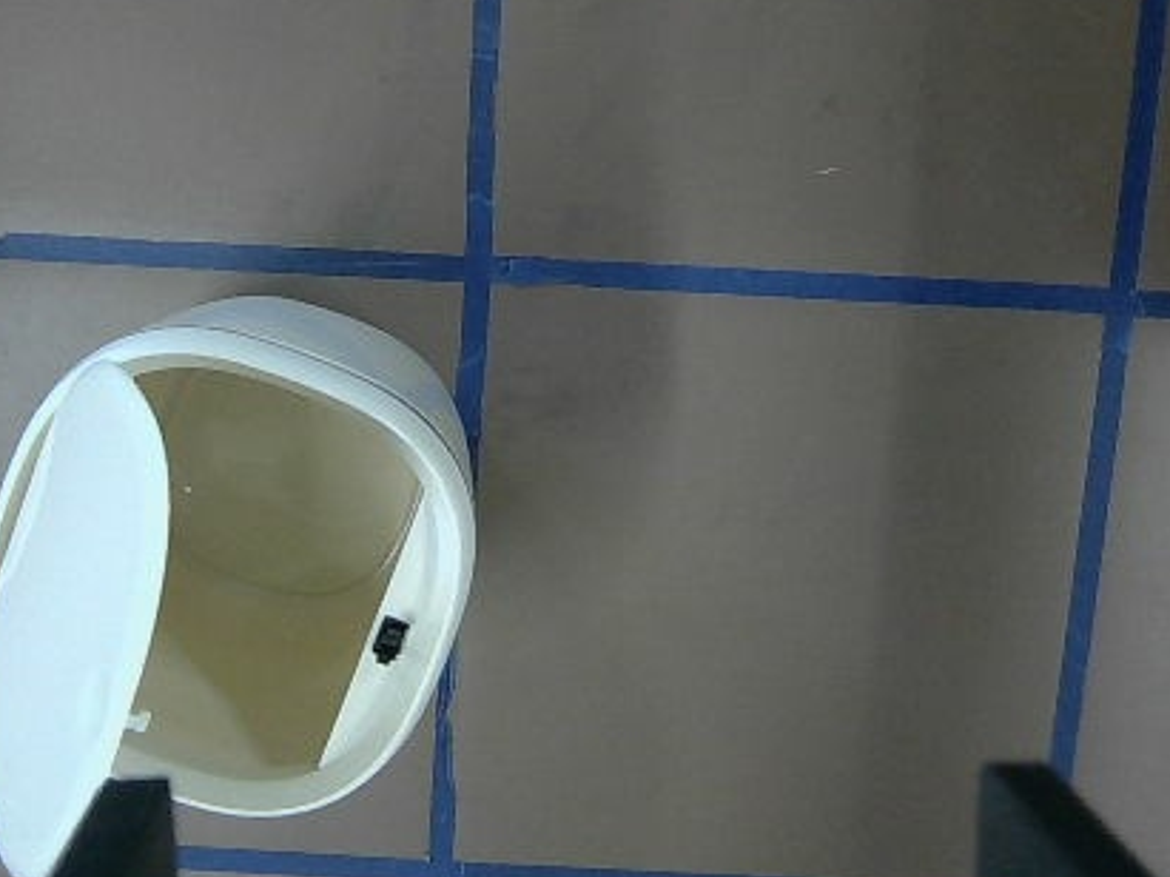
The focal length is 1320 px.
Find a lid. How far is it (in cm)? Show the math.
Position in the image: (69, 619)
Edge pixels: (0, 849), (139, 394)
Apparent size = sqrt((139 - 0)**2 + (849 - 394)**2) = 476 px
Real size ~ 11.1 cm
Depth = focal length * real size / apparent size = 1320 * 11.1 / 476 = 30.8 cm
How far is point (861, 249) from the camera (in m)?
0.481
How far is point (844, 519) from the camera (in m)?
0.496
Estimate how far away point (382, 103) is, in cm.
47.4
